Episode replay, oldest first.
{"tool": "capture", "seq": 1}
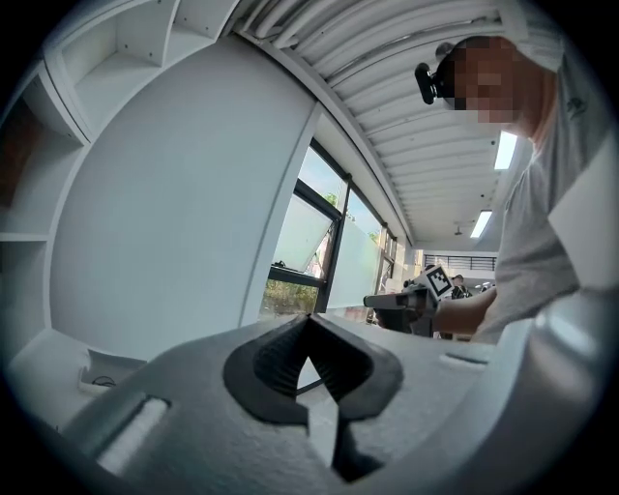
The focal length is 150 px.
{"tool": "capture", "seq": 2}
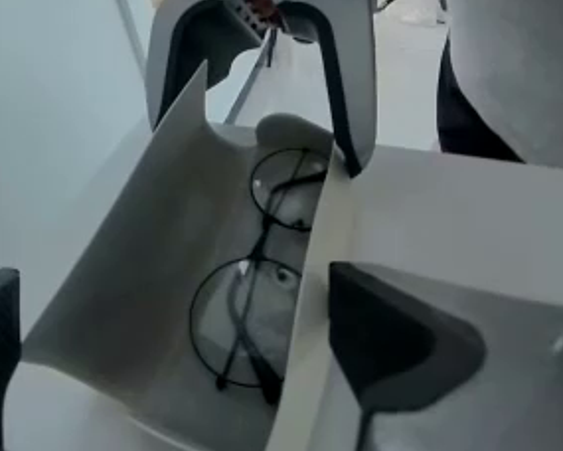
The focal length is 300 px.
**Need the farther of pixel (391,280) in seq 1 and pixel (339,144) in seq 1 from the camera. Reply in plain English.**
Probably pixel (391,280) in seq 1.

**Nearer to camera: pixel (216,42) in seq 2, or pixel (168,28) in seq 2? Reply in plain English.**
Pixel (168,28) in seq 2.

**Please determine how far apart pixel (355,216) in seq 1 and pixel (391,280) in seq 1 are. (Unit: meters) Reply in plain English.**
My estimate is 1.21 m.

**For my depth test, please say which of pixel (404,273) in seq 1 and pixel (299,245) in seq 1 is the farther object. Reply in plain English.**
It's pixel (404,273) in seq 1.

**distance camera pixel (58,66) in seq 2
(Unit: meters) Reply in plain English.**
About 0.36 m from the camera.

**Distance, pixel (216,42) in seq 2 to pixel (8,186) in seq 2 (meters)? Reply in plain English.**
Just about 0.44 m.

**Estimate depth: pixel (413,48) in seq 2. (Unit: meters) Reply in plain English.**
Somewhere near 1.91 m.

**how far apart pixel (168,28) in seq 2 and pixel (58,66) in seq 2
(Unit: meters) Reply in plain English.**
Close to 0.42 m.

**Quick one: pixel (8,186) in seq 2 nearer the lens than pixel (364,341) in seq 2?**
No

